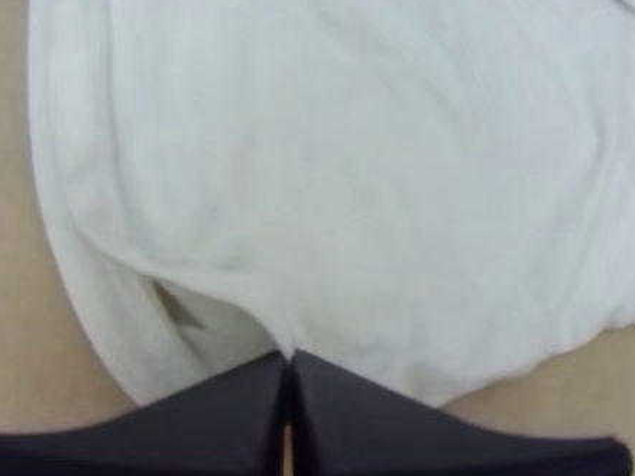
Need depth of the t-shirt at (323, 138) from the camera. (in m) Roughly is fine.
around 0.16 m
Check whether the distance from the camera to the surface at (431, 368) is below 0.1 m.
no
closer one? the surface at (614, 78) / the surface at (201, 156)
the surface at (201, 156)
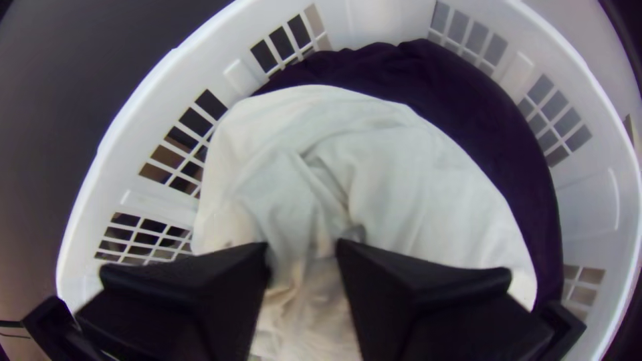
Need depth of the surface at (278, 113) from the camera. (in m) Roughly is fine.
around 0.15 m
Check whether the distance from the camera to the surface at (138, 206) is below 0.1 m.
no
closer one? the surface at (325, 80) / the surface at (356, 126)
the surface at (356, 126)
